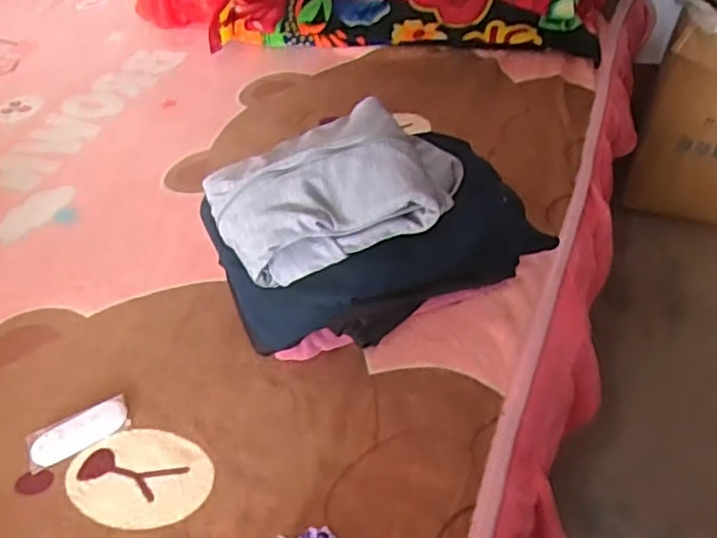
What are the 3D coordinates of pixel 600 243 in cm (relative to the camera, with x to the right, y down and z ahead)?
(32.3, -3.4, 92.6)

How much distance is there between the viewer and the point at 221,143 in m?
1.047

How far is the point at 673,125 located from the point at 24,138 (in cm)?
111.7

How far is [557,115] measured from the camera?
3.227 feet

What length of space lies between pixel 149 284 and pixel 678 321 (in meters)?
0.909

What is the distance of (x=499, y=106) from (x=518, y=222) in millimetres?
344

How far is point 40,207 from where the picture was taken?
96.1 cm

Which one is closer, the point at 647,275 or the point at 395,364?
the point at 395,364

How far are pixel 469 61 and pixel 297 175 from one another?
1.859ft

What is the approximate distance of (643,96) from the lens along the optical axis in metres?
1.338

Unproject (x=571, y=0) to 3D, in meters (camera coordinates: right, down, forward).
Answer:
(0.296, -0.375, 0.966)

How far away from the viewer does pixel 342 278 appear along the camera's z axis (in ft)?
2.075

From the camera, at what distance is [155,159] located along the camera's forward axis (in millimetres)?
1028

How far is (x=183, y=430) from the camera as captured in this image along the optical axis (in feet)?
2.158

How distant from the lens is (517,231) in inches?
27.76

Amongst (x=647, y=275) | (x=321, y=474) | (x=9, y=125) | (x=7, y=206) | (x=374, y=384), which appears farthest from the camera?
(x=647, y=275)

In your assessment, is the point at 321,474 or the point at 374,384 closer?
the point at 321,474

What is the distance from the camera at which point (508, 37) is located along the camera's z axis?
1089 millimetres

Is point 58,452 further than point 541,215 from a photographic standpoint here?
No

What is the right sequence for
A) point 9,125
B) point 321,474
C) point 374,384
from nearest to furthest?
point 321,474 < point 374,384 < point 9,125

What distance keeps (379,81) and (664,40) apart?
621 mm

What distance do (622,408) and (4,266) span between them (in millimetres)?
898

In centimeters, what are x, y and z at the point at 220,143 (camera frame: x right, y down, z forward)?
(-21.4, -19.5, 104.7)
